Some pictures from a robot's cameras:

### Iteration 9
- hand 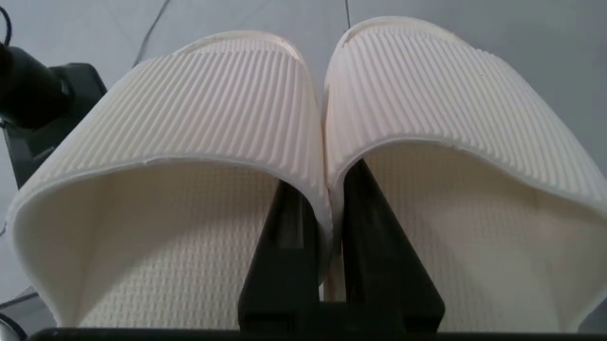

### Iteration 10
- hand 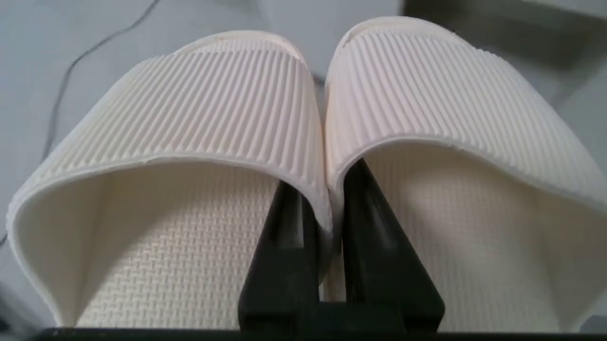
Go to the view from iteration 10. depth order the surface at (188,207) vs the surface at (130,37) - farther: The surface at (130,37)

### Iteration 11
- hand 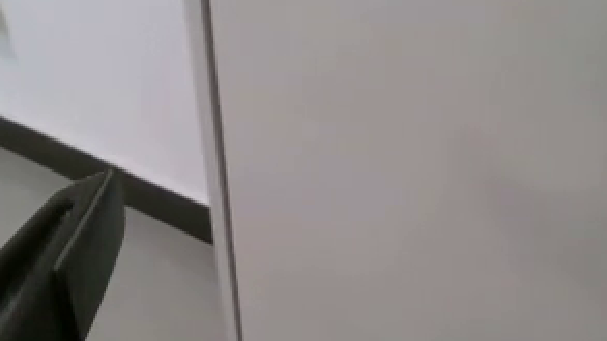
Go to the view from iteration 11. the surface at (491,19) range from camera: 257 mm
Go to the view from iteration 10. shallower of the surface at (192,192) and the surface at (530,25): The surface at (192,192)

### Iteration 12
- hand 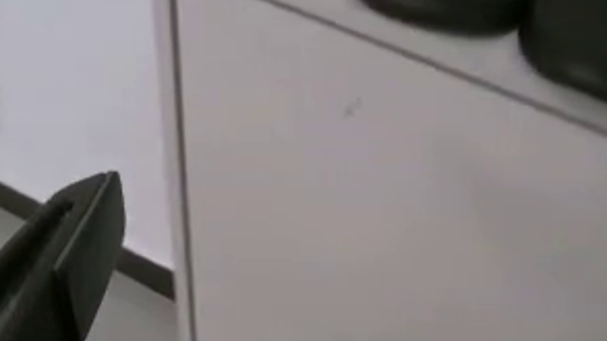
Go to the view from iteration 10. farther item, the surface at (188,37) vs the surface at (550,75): The surface at (188,37)
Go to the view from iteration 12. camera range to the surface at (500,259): 314 mm
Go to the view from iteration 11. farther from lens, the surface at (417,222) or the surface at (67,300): The surface at (417,222)
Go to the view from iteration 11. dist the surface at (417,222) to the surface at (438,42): 102 mm
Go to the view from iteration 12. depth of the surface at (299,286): 402 mm
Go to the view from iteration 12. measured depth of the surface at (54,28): 856 mm
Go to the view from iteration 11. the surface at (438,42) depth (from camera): 273 mm
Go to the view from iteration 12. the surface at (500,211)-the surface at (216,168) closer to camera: The surface at (500,211)
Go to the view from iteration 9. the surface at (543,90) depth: 512 mm
